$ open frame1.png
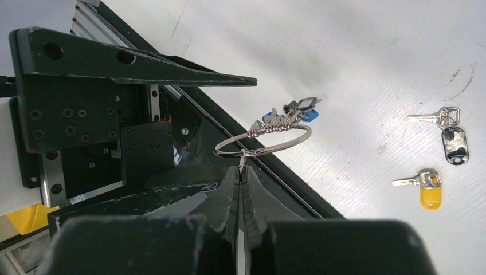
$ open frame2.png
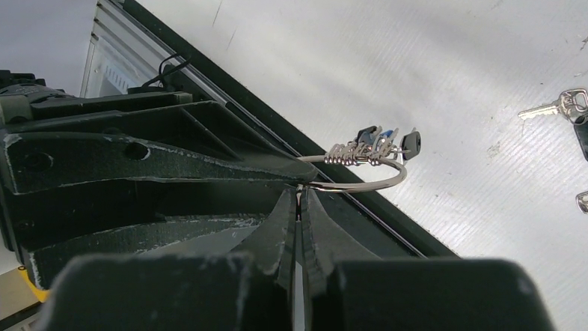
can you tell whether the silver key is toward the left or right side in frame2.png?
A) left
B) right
B)
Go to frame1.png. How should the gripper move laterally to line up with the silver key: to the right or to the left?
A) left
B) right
B)
